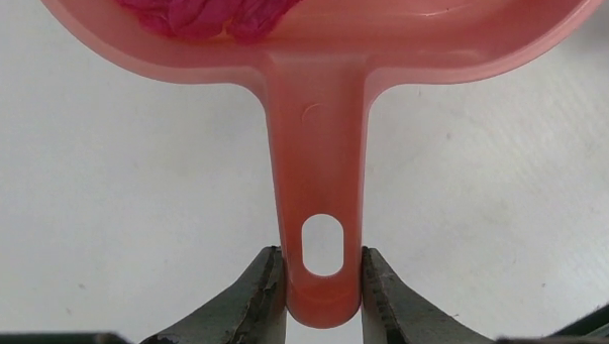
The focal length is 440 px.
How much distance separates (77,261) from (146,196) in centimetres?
10.0

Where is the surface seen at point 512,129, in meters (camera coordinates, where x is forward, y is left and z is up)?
(0.272, -0.132, 0.027)

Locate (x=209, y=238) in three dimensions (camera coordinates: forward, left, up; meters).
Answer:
(0.345, 0.074, -0.052)

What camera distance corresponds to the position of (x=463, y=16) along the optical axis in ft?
0.40

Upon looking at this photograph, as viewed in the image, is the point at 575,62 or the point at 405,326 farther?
the point at 575,62

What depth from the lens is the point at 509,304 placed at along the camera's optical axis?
0.31 meters

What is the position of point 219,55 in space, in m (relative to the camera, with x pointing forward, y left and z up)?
(0.119, 0.022, 0.030)

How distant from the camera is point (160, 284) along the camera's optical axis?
1.216 feet

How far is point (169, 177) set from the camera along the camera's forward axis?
1.096 feet

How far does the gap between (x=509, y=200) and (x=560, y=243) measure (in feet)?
0.16

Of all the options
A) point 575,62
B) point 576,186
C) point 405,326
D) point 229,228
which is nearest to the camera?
point 405,326

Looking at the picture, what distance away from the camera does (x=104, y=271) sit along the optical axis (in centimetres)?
37.8

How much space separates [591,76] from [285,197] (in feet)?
0.74

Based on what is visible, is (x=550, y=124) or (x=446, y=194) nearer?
(x=550, y=124)

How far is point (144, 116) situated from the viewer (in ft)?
1.05

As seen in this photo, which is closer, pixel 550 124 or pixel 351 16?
pixel 351 16

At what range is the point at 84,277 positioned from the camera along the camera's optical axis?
385 millimetres

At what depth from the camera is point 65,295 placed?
15.62 inches

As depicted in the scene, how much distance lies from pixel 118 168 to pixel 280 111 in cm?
26.2

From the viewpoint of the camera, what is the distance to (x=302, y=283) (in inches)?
5.27

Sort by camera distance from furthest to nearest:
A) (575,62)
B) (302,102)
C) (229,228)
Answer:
(229,228) > (575,62) > (302,102)

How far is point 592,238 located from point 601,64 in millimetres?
116

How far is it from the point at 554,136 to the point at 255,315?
0.25 metres
